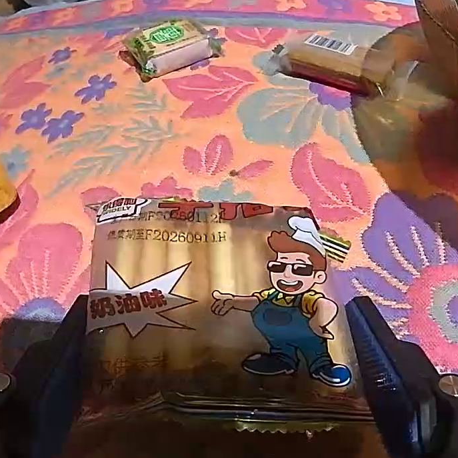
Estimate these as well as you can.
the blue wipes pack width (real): Not visible.
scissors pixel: Not visible.
wide biscuit-stick pack (x, y): (214, 283)
green wafer pack position in the image: (171, 46)
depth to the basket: Not in the image.
